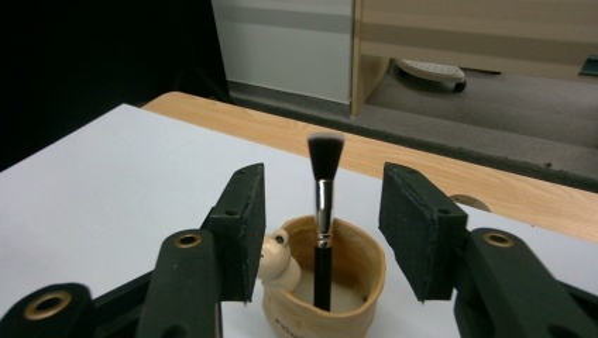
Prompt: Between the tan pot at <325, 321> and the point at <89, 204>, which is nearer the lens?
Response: The tan pot at <325, 321> is the nearer one.

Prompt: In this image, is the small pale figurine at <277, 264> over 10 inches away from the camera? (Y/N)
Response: N

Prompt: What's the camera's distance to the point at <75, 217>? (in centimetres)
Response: 33.6 centimetres.

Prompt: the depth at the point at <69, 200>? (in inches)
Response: Depth: 14.0 inches.

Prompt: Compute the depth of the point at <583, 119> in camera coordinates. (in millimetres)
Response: 1447 millimetres from the camera.

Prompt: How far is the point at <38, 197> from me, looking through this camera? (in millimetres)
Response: 364 millimetres.

